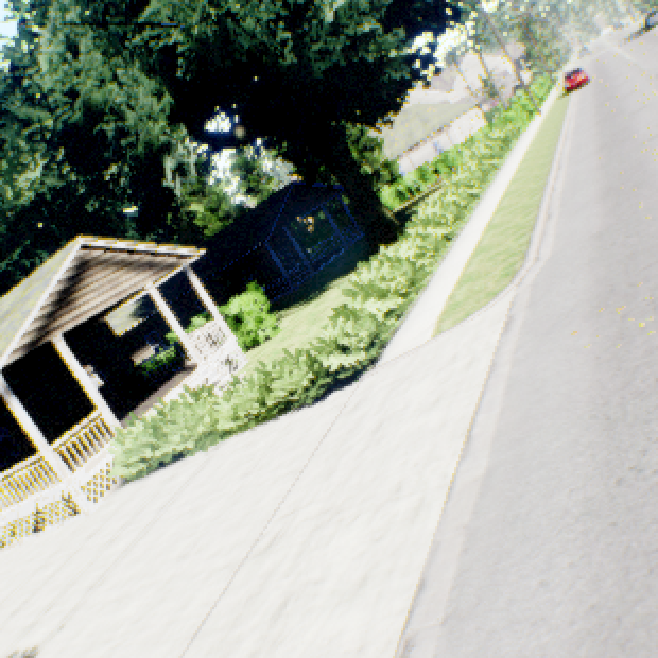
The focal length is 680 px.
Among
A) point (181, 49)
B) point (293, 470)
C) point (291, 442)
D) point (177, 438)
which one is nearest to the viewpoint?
point (293, 470)

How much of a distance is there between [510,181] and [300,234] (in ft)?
114

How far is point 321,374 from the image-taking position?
15.3 meters

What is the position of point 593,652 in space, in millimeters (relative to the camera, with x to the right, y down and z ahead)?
(1797, 2248, 4916)

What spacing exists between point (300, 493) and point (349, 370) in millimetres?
4587

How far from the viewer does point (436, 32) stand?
3345 centimetres

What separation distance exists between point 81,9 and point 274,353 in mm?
16402

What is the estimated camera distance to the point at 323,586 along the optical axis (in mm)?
7499

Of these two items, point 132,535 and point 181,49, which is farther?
point 181,49

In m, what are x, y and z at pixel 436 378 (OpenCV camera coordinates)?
(1.77, 0.87, 11.96)

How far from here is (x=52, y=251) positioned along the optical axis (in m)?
46.5

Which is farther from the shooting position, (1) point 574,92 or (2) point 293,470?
(1) point 574,92

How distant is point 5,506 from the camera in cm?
1999

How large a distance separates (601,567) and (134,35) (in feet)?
90.8

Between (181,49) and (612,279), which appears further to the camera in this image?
(181,49)

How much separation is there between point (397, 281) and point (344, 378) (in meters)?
4.41

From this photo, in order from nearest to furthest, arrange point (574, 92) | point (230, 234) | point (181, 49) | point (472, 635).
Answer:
point (472, 635) → point (181, 49) → point (230, 234) → point (574, 92)

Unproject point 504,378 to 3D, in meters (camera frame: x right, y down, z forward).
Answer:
(2.51, 0.74, 10.37)

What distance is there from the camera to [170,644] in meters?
8.31

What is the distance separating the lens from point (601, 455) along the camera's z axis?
7.15 m

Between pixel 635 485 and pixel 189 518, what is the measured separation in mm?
8351

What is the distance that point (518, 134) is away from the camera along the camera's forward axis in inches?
1911

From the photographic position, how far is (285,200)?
142 ft
